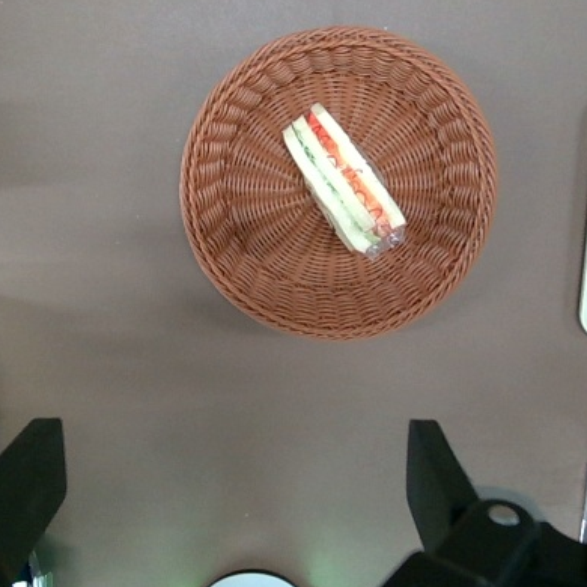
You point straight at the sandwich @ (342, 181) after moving 64 millimetres to the right and 47 millimetres up.
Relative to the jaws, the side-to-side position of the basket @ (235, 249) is 34 millimetres to the left.
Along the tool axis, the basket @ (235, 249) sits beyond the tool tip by 427 millimetres.
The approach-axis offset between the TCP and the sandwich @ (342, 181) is 347 millimetres.
